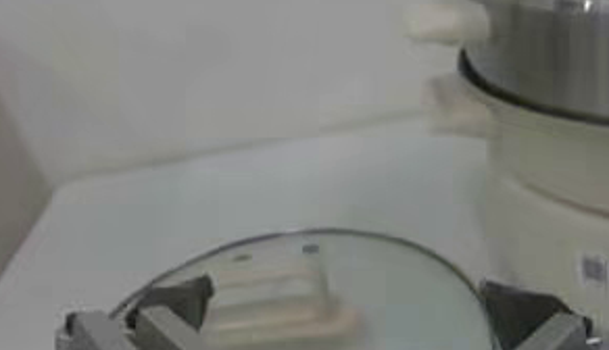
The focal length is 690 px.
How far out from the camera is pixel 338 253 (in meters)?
0.543

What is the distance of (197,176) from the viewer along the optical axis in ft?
2.372

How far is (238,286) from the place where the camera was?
1.491ft

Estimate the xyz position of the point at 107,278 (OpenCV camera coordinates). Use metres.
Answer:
(-0.164, 0.085, 0.584)

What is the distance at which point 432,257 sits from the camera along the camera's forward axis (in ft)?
1.686

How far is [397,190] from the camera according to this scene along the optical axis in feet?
2.021

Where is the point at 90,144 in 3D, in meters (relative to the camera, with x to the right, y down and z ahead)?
(-0.238, -0.035, 0.769)

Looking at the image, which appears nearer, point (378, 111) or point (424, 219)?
point (424, 219)

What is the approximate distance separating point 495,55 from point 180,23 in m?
0.412

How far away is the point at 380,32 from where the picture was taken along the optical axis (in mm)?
713

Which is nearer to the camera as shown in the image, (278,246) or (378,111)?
(278,246)

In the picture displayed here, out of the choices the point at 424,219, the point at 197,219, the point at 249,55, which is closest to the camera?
the point at 424,219

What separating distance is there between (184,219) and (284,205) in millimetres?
95

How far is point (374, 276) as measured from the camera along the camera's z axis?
51.0 centimetres

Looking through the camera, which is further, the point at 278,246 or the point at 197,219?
the point at 197,219

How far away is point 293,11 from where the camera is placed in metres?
0.702

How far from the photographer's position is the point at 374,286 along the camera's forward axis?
498mm

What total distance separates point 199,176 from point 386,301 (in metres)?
0.305

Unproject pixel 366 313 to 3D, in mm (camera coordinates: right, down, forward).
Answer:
(42, 93, 474)

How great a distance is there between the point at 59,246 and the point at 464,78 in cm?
41.3

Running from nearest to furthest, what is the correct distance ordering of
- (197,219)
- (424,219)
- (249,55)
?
(424,219) < (197,219) < (249,55)

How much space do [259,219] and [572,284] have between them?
29.6 centimetres

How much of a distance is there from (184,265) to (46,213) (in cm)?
22.2
